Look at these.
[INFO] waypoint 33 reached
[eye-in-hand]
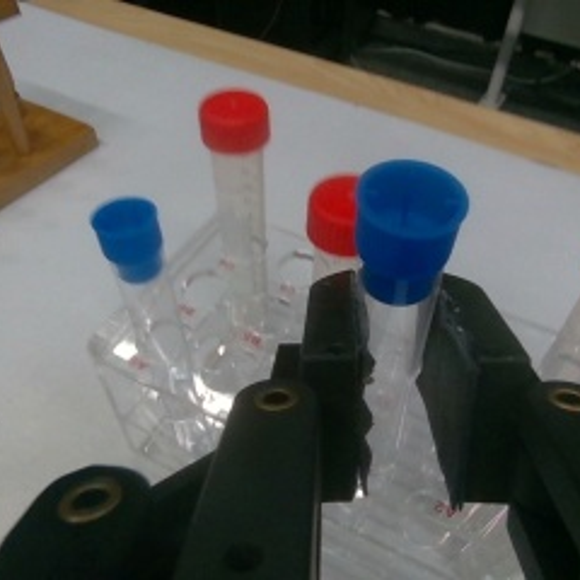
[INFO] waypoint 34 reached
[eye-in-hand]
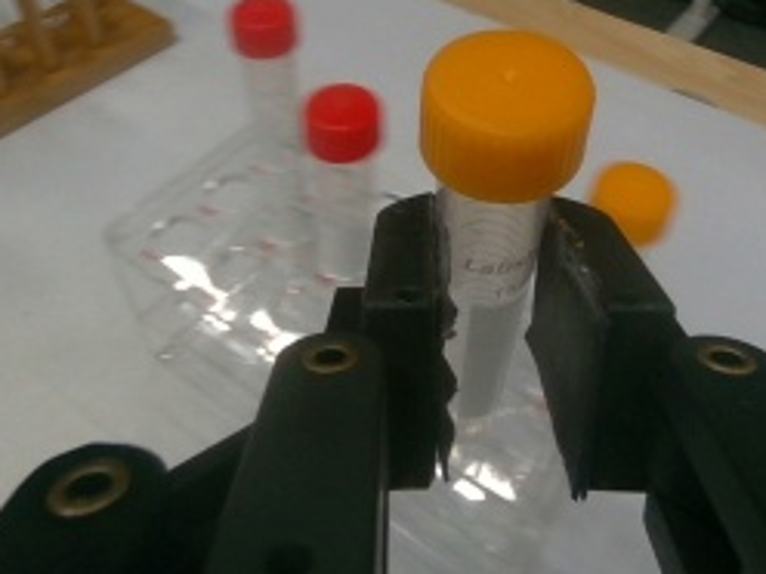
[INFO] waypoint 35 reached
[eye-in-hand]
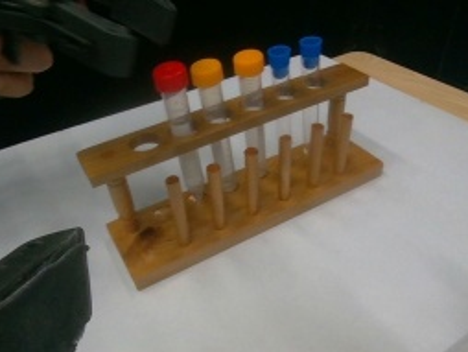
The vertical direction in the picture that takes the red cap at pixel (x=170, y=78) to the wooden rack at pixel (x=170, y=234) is down.
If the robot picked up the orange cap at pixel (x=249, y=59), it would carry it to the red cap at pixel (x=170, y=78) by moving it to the left in the frame.
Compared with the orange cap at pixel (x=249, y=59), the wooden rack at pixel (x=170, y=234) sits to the left in the photo.
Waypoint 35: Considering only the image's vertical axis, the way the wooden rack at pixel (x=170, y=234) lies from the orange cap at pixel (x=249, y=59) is down.
